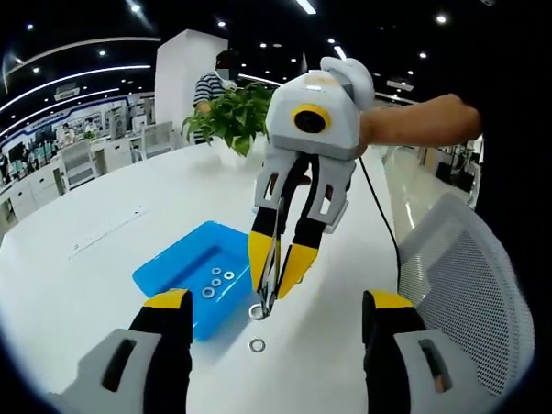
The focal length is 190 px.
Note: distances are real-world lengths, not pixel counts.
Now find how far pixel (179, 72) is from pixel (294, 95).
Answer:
345 cm
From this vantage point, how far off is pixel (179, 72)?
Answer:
232 cm
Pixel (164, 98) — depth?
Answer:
261 cm
